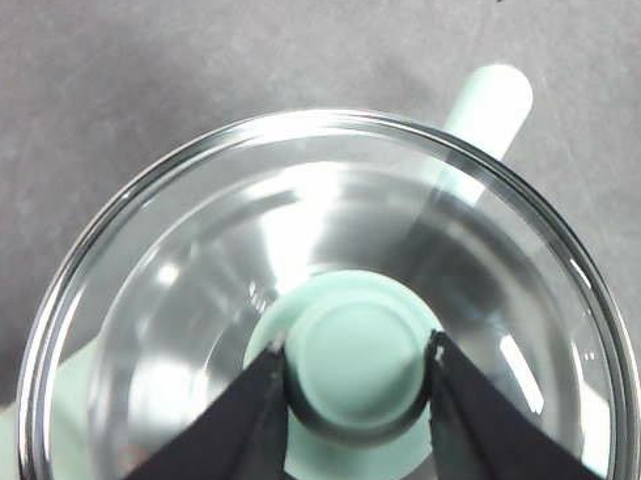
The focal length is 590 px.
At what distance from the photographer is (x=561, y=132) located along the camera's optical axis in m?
0.387

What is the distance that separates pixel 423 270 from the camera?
18.7cm

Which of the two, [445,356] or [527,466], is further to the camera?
[445,356]

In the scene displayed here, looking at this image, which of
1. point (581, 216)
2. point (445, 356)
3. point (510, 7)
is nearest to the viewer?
point (445, 356)

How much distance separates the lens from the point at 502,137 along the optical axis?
258 millimetres

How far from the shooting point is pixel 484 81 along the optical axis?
263mm

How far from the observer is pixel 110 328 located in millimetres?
166

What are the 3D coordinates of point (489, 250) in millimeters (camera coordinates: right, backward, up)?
(52, -179, -3)

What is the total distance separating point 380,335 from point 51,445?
9.2 cm

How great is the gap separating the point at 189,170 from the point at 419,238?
72 millimetres

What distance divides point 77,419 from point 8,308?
8.41 inches

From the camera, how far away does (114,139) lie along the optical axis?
0.375m

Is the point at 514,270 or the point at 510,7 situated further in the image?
the point at 510,7

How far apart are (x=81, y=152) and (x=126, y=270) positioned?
0.765 ft

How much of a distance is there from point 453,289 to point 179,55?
284 millimetres

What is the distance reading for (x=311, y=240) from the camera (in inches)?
7.11

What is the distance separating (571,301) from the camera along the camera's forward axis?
170 mm

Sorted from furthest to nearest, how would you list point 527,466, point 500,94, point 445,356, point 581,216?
point 581,216 > point 500,94 > point 445,356 > point 527,466

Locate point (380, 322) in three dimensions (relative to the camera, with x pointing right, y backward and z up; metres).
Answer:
(0.011, -0.114, -0.016)

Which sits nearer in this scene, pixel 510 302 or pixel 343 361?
pixel 343 361

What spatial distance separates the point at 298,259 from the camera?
0.181 meters

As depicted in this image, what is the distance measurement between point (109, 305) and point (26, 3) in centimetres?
32.9

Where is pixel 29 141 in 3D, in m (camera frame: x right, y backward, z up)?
(-0.177, -0.373, 0.060)
